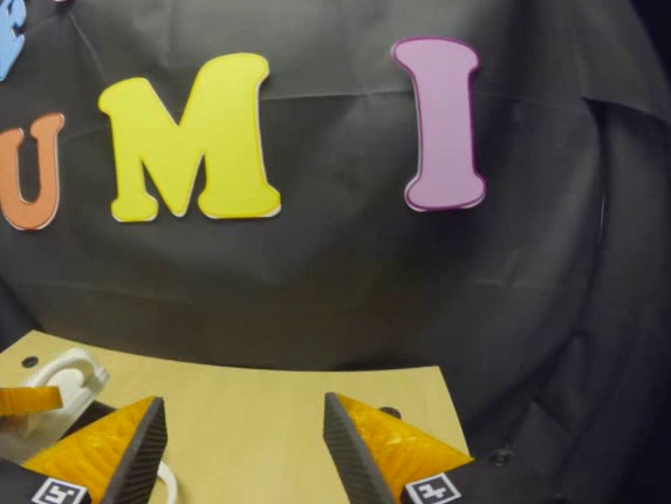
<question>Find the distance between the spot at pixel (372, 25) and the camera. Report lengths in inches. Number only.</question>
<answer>21.5</answer>
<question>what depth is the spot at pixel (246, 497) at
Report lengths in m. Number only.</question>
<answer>0.435</answer>
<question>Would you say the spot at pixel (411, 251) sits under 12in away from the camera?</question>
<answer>no</answer>
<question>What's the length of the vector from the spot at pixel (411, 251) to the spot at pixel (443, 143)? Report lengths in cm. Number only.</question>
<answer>21.1</answer>
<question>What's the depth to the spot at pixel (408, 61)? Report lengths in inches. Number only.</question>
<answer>22.0</answer>
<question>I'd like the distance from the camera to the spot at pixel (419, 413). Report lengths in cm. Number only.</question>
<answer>63.4</answer>
